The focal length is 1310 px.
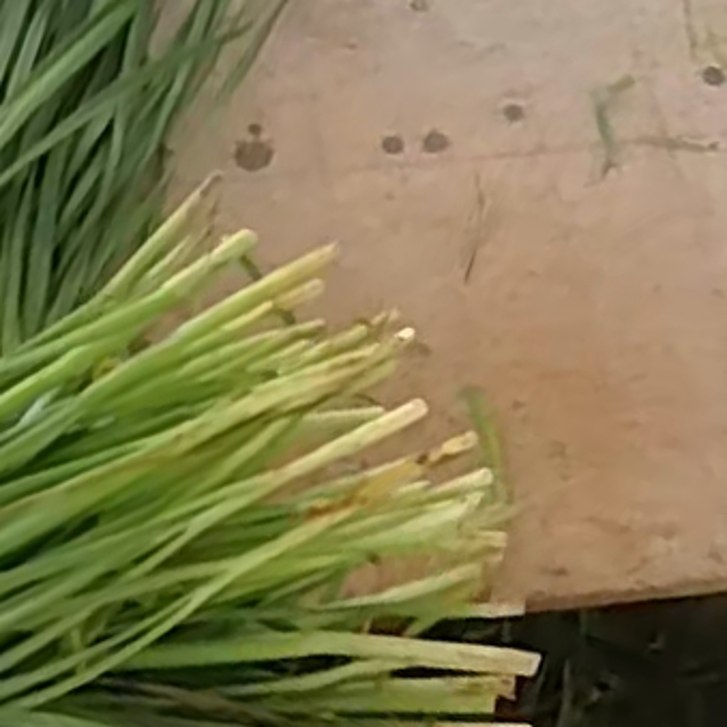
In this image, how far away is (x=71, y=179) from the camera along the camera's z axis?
540 millimetres

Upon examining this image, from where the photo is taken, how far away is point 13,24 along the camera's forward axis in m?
0.562

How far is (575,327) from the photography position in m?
0.536

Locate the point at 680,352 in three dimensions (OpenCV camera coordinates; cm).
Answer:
(12.7, -0.4, 52.9)

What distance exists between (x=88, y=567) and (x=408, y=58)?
368mm

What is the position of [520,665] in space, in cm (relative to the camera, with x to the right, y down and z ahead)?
(4.2, 8.0, 35.3)

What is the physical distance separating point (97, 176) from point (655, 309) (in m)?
0.238

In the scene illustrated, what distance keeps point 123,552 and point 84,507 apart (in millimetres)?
14

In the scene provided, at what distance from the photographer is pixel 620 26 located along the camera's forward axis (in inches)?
24.55

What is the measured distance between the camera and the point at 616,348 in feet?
1.739

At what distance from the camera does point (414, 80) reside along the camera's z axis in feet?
1.994

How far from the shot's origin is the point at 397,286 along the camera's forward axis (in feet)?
1.801

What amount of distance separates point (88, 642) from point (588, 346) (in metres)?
0.275

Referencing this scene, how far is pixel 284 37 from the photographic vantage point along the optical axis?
2.031ft

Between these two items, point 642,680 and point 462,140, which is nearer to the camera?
point 462,140

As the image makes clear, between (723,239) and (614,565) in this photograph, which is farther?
(723,239)

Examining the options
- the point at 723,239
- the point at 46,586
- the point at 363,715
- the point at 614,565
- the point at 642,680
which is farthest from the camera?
the point at 642,680

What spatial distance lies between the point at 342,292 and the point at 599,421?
0.394 feet

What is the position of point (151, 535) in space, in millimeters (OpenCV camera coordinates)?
(-51, 41, 313)

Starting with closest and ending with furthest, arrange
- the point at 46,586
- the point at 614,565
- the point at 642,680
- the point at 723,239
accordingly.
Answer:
the point at 46,586 < the point at 614,565 < the point at 723,239 < the point at 642,680

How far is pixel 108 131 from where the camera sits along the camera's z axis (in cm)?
56.1

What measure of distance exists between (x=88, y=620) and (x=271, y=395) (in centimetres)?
7.0

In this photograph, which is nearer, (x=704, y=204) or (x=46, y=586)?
(x=46, y=586)
